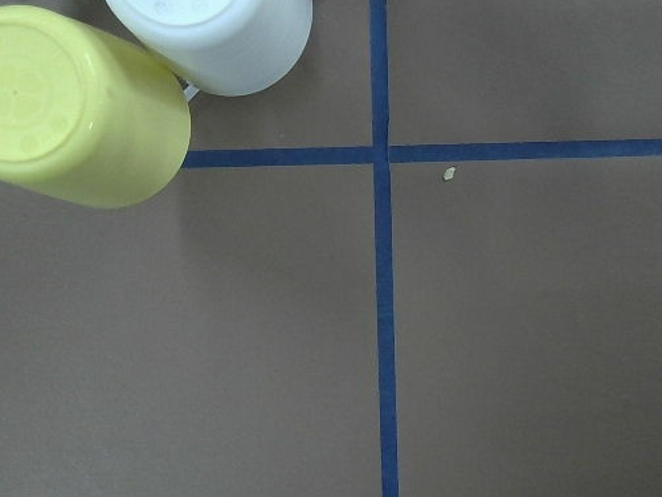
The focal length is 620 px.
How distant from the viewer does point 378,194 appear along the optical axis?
0.355 metres

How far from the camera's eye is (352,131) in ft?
1.158

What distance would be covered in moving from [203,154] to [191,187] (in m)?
0.020

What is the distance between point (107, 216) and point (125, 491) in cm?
16.1

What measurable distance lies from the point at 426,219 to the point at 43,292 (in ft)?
0.739

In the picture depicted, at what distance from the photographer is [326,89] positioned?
352mm

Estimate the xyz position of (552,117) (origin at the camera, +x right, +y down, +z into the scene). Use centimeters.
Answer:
(12.8, -7.6, 34.9)

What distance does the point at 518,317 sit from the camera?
35.7 cm

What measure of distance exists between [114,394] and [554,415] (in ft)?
0.846

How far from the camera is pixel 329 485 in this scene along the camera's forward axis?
366 millimetres

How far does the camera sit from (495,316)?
357mm

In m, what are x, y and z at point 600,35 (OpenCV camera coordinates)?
(0.155, -0.123, 0.346)

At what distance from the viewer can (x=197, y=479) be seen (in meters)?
0.367

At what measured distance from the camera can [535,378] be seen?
1.176 ft

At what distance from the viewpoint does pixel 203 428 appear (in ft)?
1.199

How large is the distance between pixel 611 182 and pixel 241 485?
0.280 meters

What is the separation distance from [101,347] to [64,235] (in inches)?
2.68

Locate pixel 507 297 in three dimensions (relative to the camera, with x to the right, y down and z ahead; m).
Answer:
(0.103, 0.029, 0.356)
